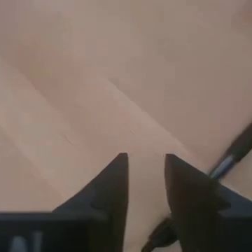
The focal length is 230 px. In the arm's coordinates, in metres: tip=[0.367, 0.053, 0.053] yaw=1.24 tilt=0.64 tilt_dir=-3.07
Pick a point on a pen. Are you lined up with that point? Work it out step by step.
Pen: at (249, 136)
Where the gripper would land, going straight down: (168, 167)
Error right in the image ≈ 0.056 m
Error up in the image ≈ 0.020 m
Image right, in the arm's axes = (cos(yaw), sin(yaw)) = (cos(1.24), sin(1.24)) = (0.325, 0.946)
Image up, in the arm's axes = (-sin(yaw), cos(yaw)) = (-0.946, 0.325)
Move = error right × image right + error up × image up = 0.056 × (0.325, 0.946) + 0.020 × (-0.946, 0.325) = (-0.001, 0.059) m
Target = tip + move = (0.367, 0.053) + (-0.001, 0.059) = (0.366, 0.112) m
Length of the move = √((-0.001)² + 0.059²) = 0.059 m
Lined up (within 0.02 m)? 0.059 ≥ 0.02, so no
